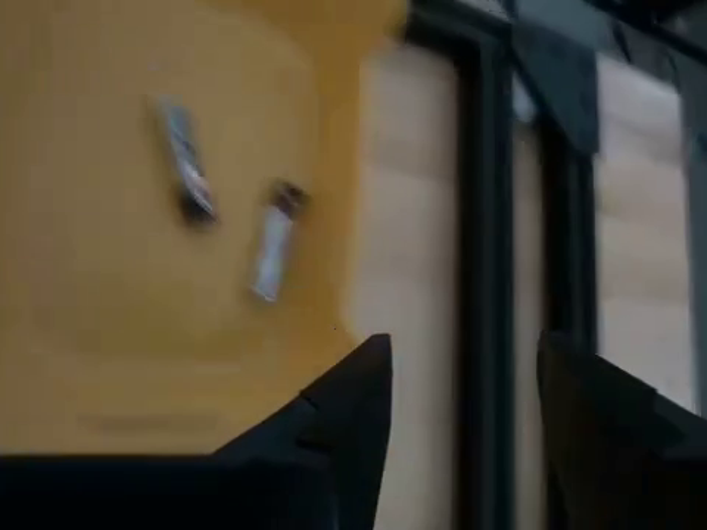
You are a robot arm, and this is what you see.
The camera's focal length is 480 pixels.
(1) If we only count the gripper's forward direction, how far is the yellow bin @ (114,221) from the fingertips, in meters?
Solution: 0.056
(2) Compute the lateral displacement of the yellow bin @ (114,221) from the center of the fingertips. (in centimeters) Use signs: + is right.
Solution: -10.8
